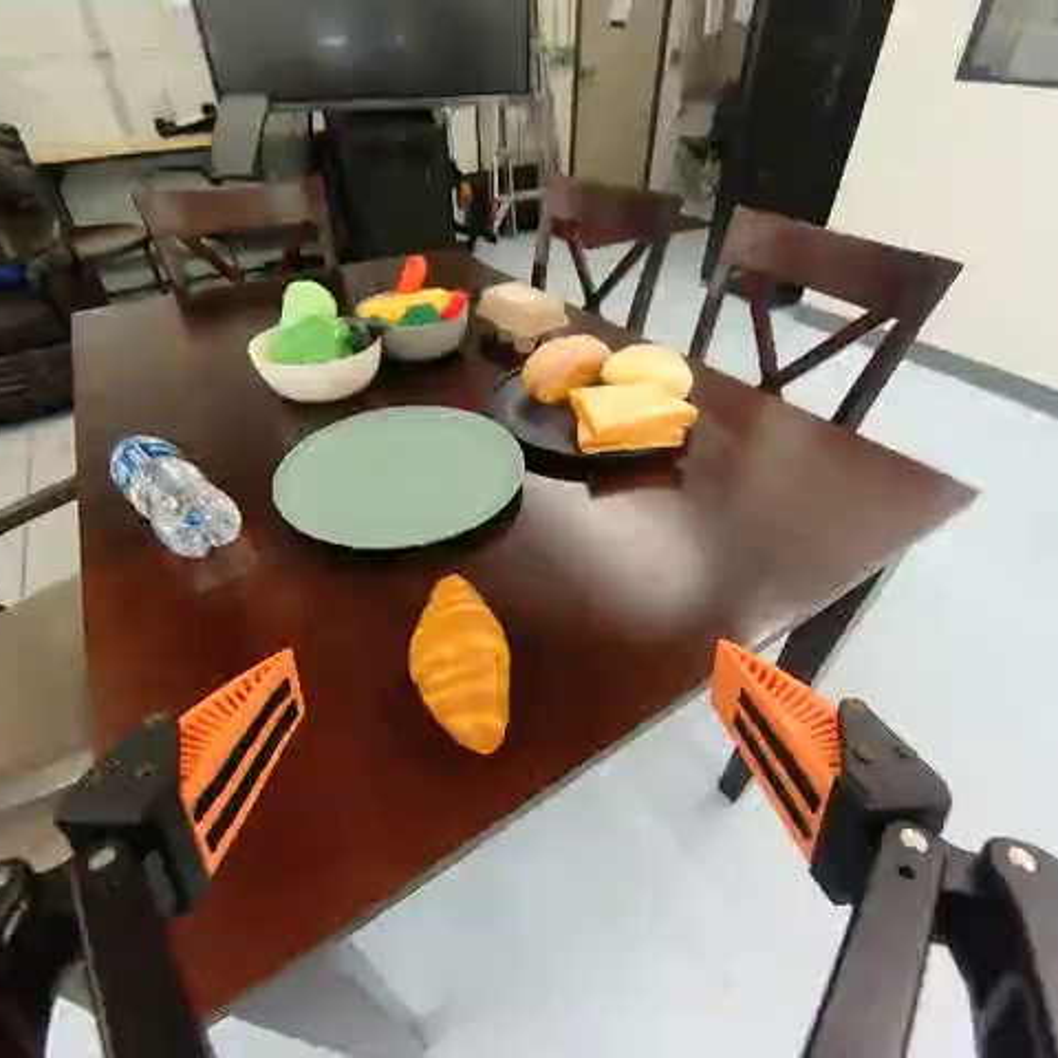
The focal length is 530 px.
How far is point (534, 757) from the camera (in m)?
0.331
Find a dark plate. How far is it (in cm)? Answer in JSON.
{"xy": [549, 428], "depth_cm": 63.2}
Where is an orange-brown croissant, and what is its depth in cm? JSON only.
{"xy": [461, 668], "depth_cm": 33.4}
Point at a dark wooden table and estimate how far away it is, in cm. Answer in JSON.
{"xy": [613, 594], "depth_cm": 43.6}
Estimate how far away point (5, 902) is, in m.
0.098
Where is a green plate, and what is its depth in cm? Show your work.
Position in the image: (400, 477)
Opposite edges: (271, 490), (524, 467)
Span in pixels = sqrt((524 - 271)**2 + (490 - 467)**2) = 254 px
Real span ~ 25.1 cm
Distance = focal length * real span / span in pixels = 530 * 25.1 / 254 = 52.4 cm
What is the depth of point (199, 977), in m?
0.251
